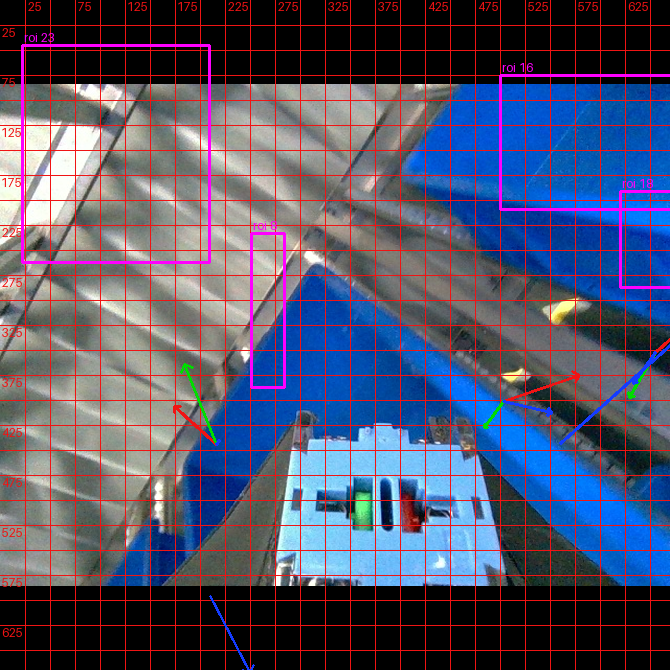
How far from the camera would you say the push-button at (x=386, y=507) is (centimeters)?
7.3
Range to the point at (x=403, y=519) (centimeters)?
7.0
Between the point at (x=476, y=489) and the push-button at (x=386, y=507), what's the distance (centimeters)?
1.6
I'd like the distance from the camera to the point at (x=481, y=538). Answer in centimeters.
6.4
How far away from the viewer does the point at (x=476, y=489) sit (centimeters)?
6.9
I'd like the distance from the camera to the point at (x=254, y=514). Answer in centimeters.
6.5
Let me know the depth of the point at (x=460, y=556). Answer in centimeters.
6.3
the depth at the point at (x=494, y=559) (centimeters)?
6.2
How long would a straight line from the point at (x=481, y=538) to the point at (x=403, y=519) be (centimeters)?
1.3
